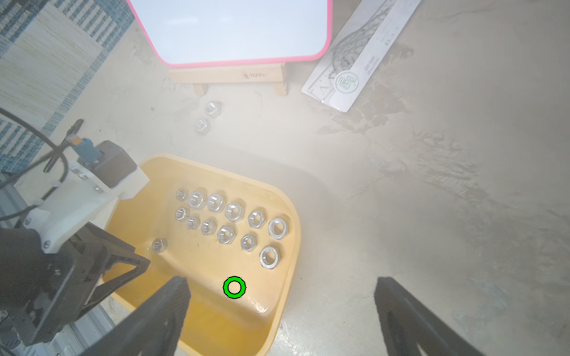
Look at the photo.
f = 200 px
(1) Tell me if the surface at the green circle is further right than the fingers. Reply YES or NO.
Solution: NO
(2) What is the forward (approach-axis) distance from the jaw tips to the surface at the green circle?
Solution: 10.8 centimetres
